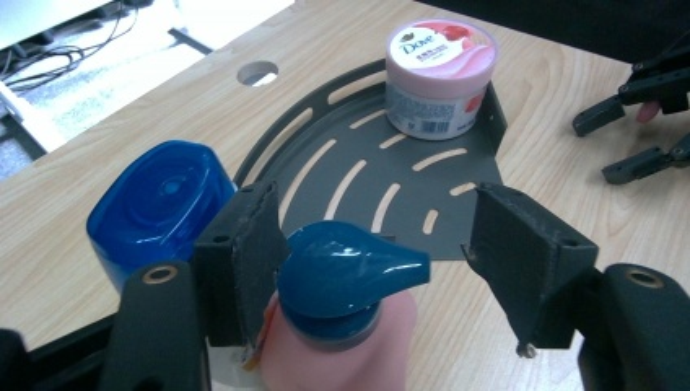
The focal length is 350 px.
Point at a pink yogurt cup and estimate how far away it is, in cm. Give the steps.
Position in the image: (441, 51)
Endpoints: (388, 79), (490, 79)
Span in the image = 490 - 388 = 102 px
Actual span ~ 8.6 cm
Distance = focal length * actual span / span in the image = 350 * 8.6 / 102 = 29.5 cm
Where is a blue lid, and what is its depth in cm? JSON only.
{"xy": [153, 210], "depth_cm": 10.4}
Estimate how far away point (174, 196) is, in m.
0.106
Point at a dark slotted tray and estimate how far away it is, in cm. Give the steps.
Position in the image: (339, 158)
Endpoints: (263, 135), (499, 176)
Span in the image = sqrt((499 - 263)**2 + (176 - 135)**2) = 240 px
Actual span ~ 20.8 cm
Distance = focal length * actual span / span in the image = 350 * 20.8 / 240 = 30.3 cm
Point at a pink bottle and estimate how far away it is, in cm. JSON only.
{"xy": [340, 313], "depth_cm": 10.7}
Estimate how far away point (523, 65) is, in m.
0.403
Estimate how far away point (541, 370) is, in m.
0.216
